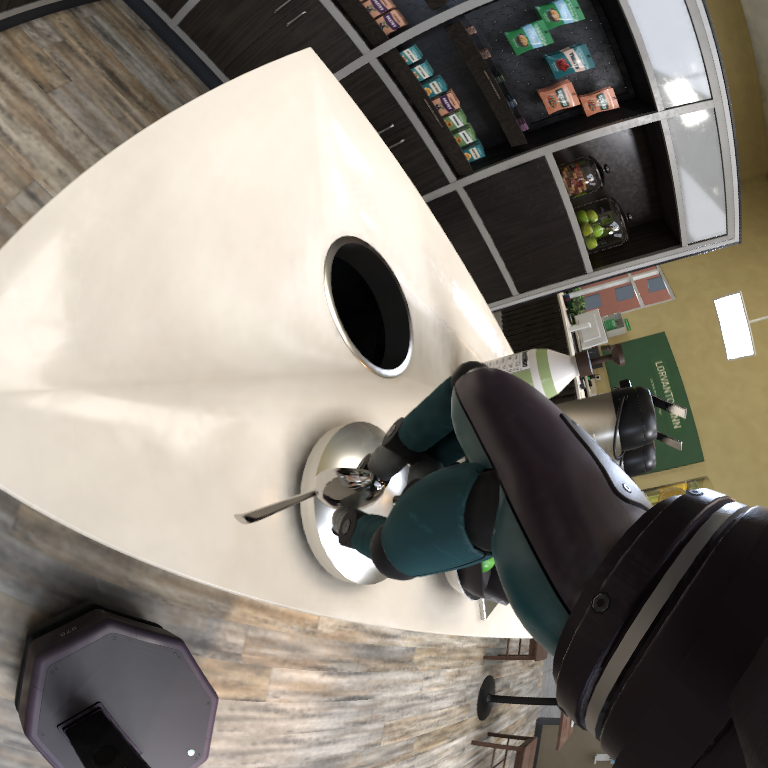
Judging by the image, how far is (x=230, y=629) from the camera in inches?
43.61

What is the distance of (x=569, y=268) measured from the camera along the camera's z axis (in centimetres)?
212.7

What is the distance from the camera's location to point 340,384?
1.597 feet

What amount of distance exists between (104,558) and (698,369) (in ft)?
23.73

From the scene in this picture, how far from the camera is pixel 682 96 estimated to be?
1.13 meters

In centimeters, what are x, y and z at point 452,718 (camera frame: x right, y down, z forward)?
(48.4, 236.4, 206.6)

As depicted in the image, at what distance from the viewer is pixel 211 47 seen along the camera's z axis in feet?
4.27

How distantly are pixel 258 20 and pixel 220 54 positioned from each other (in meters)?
0.27

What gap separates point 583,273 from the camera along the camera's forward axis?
213.1 centimetres

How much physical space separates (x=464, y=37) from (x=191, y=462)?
75.45 inches

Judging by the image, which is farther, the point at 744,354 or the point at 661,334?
the point at 661,334

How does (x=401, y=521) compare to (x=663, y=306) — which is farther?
(x=663, y=306)

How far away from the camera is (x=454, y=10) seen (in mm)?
1109

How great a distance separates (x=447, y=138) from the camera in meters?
1.66

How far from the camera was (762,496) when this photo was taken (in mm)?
3444

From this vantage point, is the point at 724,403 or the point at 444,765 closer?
the point at 444,765

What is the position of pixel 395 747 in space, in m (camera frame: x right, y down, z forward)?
(0.064, 2.023, 1.544)

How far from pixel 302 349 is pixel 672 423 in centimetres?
629.6

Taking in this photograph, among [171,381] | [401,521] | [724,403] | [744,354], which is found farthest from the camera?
[724,403]

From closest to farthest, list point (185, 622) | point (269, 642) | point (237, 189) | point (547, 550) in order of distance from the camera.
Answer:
point (547, 550) → point (237, 189) → point (185, 622) → point (269, 642)

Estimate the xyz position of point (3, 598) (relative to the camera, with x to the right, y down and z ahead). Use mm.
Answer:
(-957, 540, 554)

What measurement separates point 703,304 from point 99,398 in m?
8.07

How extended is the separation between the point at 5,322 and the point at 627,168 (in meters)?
2.65
